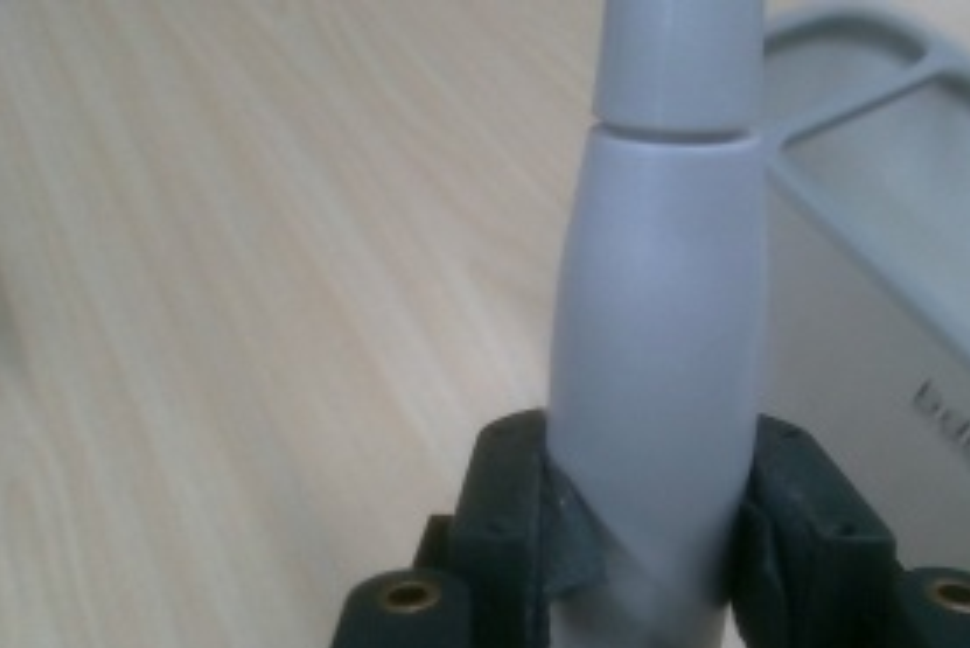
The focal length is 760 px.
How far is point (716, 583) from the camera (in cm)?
9.3
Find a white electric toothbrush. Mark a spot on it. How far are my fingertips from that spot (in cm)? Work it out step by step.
Where the fingertips would meet: at (626, 464), depth ≈ 11.2 cm
White electric toothbrush: at (656, 338), depth ≈ 7.9 cm
Forward = object depth − fingertip depth = 7.9 − 11.2 = -3.3 cm
Right of the fingertips ≈ 0.1 cm
Down from the fingertips ≈ -1.5 cm
Distance = √(forward² + right² + down²) = √((-3.3)² + 0.1² + (-1.5)²) = 3.6 cm
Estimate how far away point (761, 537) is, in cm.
8.5
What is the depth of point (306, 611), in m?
0.234
